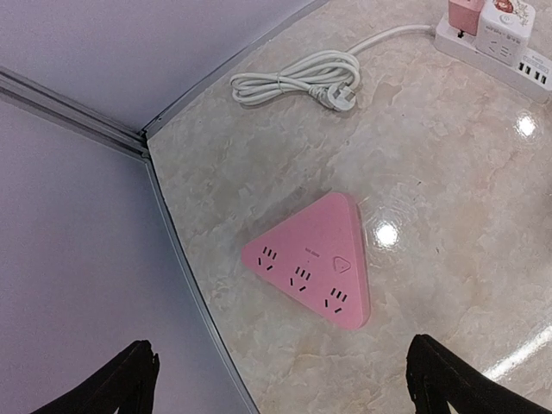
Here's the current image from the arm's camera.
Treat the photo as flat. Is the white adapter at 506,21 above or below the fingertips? Above
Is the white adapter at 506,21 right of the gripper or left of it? Right
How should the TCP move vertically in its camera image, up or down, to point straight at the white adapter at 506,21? Up
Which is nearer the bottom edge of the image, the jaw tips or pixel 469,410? Pixel 469,410
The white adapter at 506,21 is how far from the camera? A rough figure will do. Around 200 millimeters
